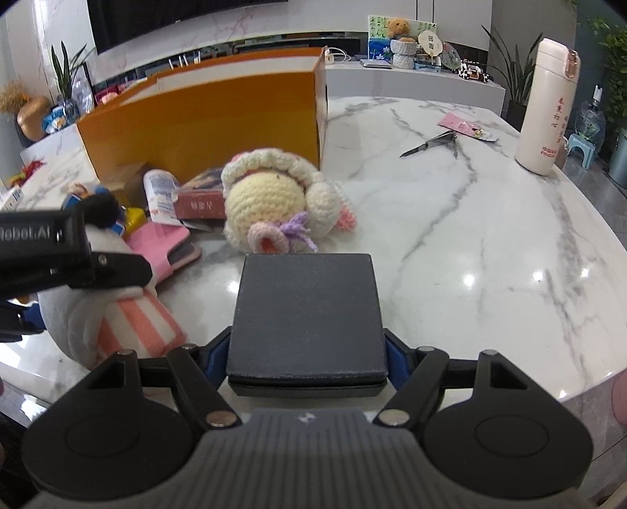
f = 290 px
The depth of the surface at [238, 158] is 18.6cm.
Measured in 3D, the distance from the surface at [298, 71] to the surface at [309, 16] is 149.8cm.
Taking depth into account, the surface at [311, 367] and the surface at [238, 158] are 14.6cm apart.
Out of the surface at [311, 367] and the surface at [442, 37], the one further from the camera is the surface at [442, 37].
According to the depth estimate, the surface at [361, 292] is 12.8cm from the camera.
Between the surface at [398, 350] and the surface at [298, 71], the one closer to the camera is the surface at [398, 350].
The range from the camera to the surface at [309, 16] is 114.7cm.
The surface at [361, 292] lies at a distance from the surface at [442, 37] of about 206.7cm.
